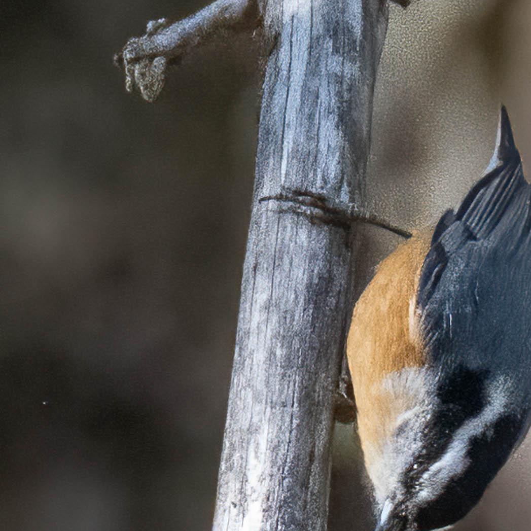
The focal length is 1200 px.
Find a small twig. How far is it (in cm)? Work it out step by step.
Pixel: (333, 212)
Opposite edges: (258, 198), (411, 234)
Size in the image = √((411 − 258)² + (234 − 198)²) = 157 px
True size ≈ 3.6 cm
Depth = focal length × true size ÷ size in the image = 1200 × 3.6 ÷ 157 = 27.5 cm
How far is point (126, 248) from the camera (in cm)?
30.8
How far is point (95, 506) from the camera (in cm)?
29.6
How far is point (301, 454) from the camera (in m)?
0.265
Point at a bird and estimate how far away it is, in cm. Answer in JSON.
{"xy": [455, 350], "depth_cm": 26.5}
